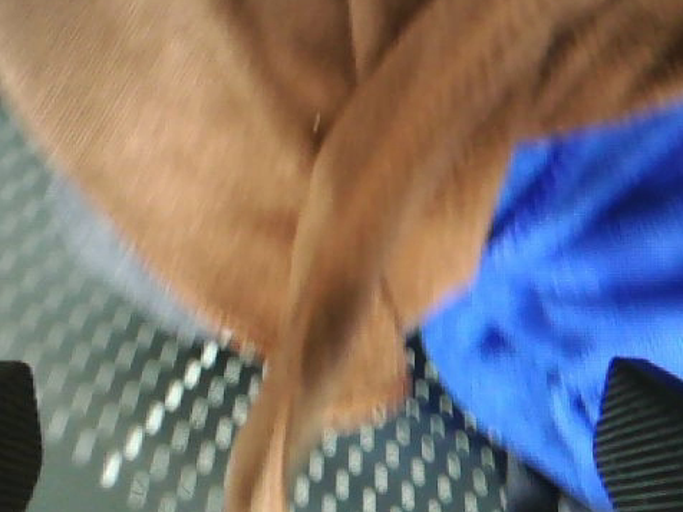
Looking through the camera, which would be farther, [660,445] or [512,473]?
[512,473]

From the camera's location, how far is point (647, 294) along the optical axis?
0.174 meters

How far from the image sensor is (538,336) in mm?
198

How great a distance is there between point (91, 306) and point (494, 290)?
134 millimetres

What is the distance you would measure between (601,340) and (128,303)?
0.152 metres

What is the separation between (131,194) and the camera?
187mm

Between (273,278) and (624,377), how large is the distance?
0.305 feet

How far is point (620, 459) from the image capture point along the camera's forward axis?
0.117 m

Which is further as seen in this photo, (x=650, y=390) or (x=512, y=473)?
(x=512, y=473)

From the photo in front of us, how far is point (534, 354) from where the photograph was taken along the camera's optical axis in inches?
7.94

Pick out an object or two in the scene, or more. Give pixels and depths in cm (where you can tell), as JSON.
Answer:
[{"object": "towel", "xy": [221, 128]}, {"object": "blue cloth", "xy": [637, 257], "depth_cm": 17.4}]

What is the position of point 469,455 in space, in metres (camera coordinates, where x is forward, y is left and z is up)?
(0.250, -0.044, -0.069)

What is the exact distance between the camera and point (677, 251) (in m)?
0.168

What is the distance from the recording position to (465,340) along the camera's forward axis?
0.704 feet

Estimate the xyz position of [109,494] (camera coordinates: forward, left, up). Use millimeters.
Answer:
(212, 68, -70)

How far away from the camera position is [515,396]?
0.211 meters
